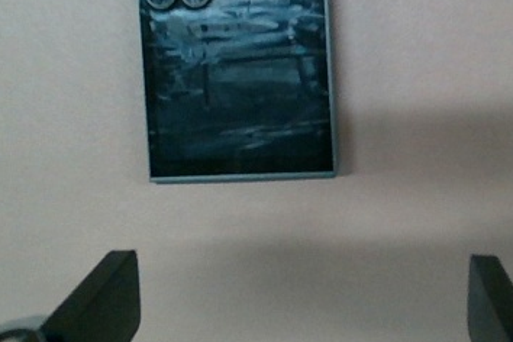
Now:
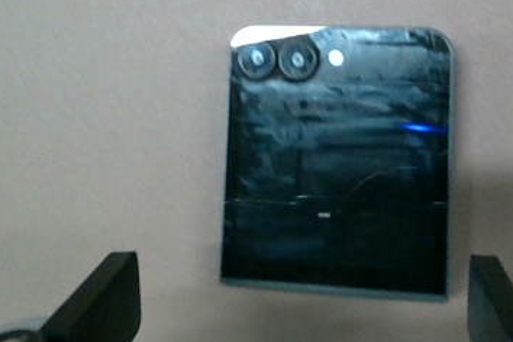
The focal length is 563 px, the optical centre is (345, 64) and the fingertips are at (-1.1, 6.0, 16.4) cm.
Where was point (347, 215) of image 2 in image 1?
[250, 116]
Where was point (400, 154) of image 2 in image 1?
[288, 62]
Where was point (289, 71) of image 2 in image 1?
[189, 1]
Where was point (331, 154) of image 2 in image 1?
[232, 67]
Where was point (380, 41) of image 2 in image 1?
out of view
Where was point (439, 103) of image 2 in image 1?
[317, 17]
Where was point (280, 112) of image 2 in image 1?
[185, 36]
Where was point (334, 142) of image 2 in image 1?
[233, 57]
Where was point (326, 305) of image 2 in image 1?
[246, 197]
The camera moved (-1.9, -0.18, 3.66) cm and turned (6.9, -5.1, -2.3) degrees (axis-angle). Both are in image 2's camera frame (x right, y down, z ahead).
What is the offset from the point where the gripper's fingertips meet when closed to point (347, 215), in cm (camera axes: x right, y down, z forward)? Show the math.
Match in image 1: (250, 116)
Lens distortion: small
Without the rotation = (250, 116) rotated by (-6.9, 5.1, 2.3) degrees = (296, 182)
Disparity in x = 296 − 347 = -51 px
Pixels from centre = 296 − 345 = -49 px
Depth = (focal length × move right − pixels from centre × move ahead) / disparity = (563 × (-1.9) − (-49) × 3.66) / (-51) = (-1069.7 − (-179.34)) / (-51) = -890.36 / (-51) = 17.5 cm
Right of the camera = (x − centre x) × depth / focal length = (347 − 345) × 17.5 / 563 = 0.1 cm
Down from the camera = (y − centre y) × depth / focal length = (215 − 64) × 17.5 / 563 = 4.7 cm
From the fingertips = (right, down, depth) − fingertips = (0.1, 4.7, 17.5) − (-1.1, 6.0, 16.4) = (1.2, -1.3, 1.1) cm
Would closing now pinch that exact spot? maybe
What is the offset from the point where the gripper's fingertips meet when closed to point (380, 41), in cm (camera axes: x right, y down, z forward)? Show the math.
Match in image 1: out of view, so can't triangulate
Estimated depth ≈ 18.0 cm
Right of the camera = (x − centre x) × depth / focal length = (380 − 345) × 18.0 / 563 = 1.1 cm
Down from the camera = (y − centre y) × depth / focal length = (41 − 64) × 18.0 / 563 = -0.7 cm
From the fingertips = (right, down, depth) − fingertips = (1.1, -0.7, 18.0) − (-1.1, 6.0, 16.4) = (2.2, -6.7, 1.6) cm
Would closing now pinch that exact spot? no
